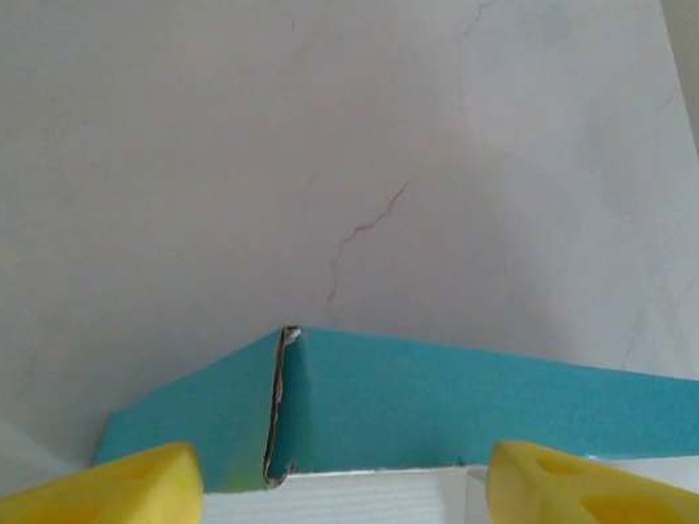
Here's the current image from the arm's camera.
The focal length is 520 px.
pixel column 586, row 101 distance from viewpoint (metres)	0.42
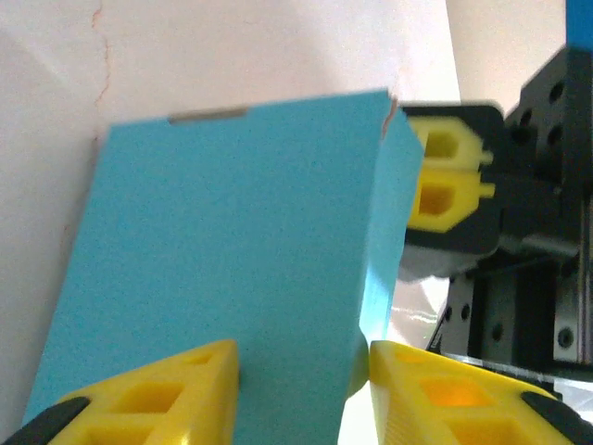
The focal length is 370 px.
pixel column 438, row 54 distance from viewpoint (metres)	0.48
